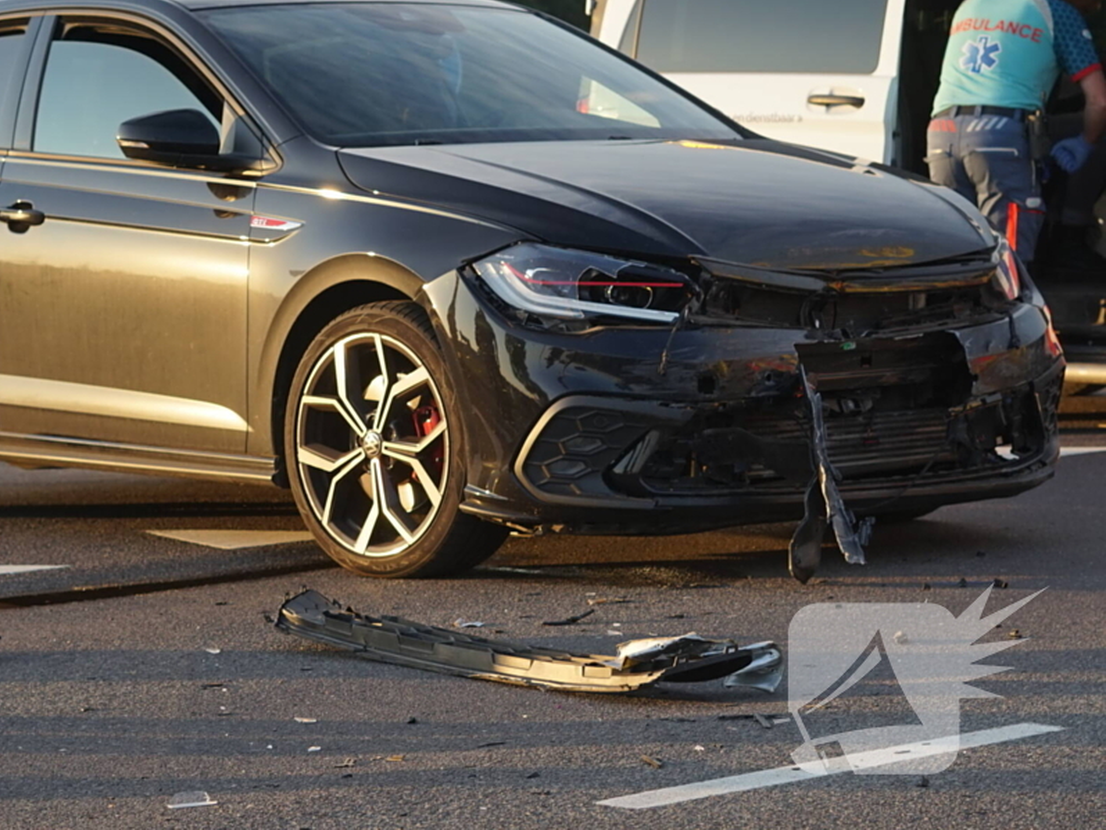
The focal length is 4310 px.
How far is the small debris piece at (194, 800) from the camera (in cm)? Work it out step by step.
Endpoints: (166, 806), (217, 801)
Actual span ≈ 9.0 cm
Span in pixels = √((217 − 166)² + (806 − 801)²) = 51 px
Distance from the camera = focal length × actual span / span in pixels = 4310 × 9.0 / 51 = 760.6 cm
